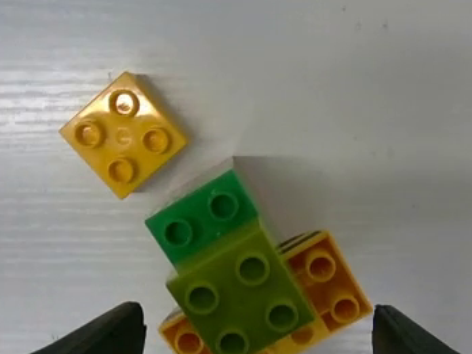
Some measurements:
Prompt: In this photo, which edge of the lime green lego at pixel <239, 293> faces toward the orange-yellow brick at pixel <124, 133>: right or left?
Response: Left

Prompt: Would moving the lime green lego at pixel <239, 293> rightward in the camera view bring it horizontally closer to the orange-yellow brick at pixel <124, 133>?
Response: No

